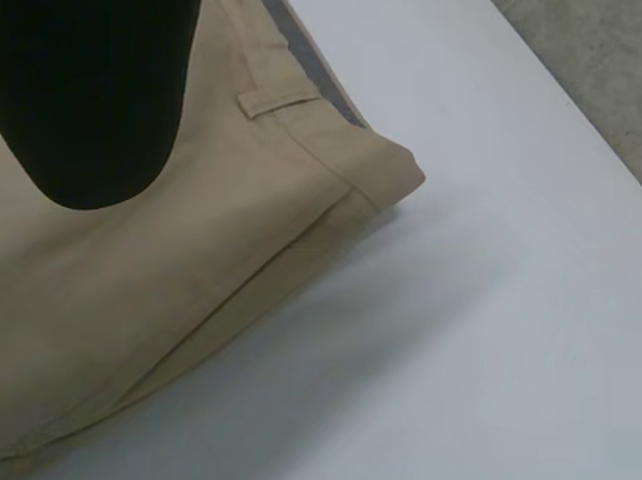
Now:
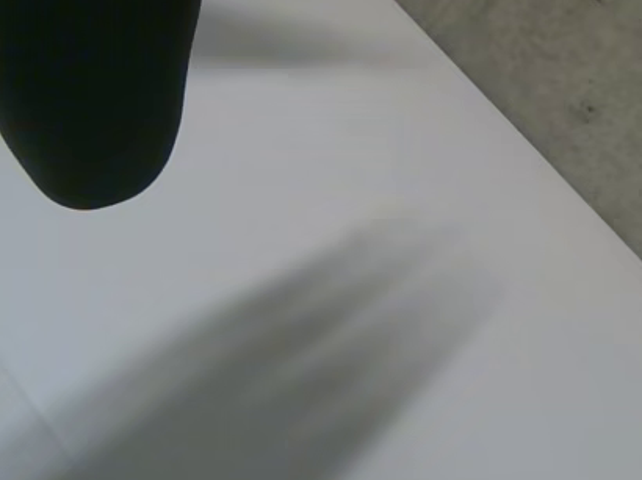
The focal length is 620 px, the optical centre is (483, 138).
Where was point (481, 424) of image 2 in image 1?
[550, 410]
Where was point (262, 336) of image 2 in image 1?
[352, 302]
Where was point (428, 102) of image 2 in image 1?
[506, 86]
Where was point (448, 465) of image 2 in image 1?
[519, 446]
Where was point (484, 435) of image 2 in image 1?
[553, 421]
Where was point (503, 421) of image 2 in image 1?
[570, 409]
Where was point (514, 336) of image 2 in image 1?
[582, 327]
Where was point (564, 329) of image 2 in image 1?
[630, 324]
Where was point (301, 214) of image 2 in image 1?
hidden
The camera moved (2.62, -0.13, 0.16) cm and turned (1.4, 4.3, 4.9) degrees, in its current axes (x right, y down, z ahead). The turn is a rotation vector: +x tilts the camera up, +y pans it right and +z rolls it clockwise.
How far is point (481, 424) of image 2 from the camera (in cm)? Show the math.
In image 1: (550, 410)
Lens distortion: small
Without the rotation = (550, 410) rotated by (-1.4, -4.3, -4.9) degrees = (527, 422)
Shift in x = 527 - 481 = 46 px
Pixels from centre = 527 - 483 = 44 px
Depth = (focal length * move right - pixels from centre * move ahead) / shift = (620 * 2.62 - 44 * 0.16) / 46 = (1624.4 - 7.04) / 46 = 1617.36 / 46 = 35.2 cm
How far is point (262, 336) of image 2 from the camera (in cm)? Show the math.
In image 1: (352, 302)
Lens distortion: small
Without the rotation = (352, 302) rotated by (-1.4, -4.3, -4.9) degrees = (317, 334)
Shift in x = 317 - 262 = 55 px
Pixels from centre = 317 - 483 = -166 px
Depth = (focal length * move right - pixels from centre * move ahead) / shift = (620 * 2.62 - (-166) * 0.16) / 55 = (1624.4 - (-26.56)) / 55 = 1650.96 / 55 = 30.0 cm
